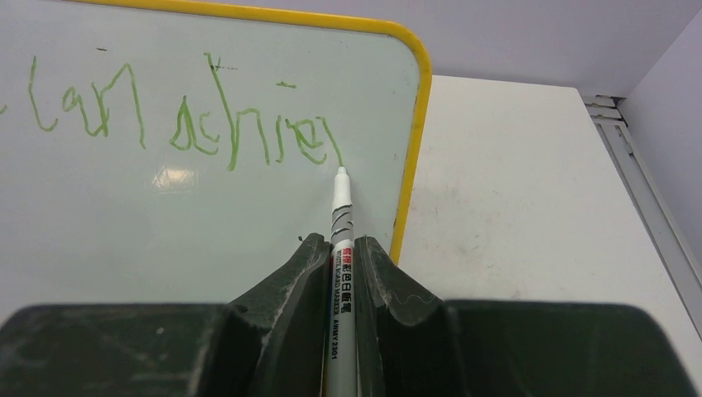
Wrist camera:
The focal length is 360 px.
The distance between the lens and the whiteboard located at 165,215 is 22 centimeters.
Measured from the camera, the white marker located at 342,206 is 15 centimeters away.
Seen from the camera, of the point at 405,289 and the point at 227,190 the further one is the point at 227,190.
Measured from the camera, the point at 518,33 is 54 centimeters away.
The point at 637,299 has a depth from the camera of 38 centimeters.
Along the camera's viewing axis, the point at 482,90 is 57 centimeters out.
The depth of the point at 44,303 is 27 centimeters.
